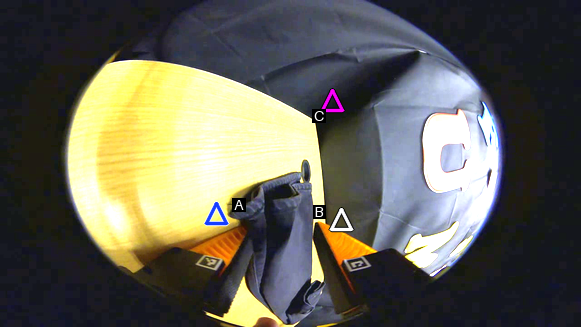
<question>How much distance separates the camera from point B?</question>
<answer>17.3 inches</answer>
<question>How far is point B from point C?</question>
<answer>17.5 inches</answer>
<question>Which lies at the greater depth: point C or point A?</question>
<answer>point C</answer>
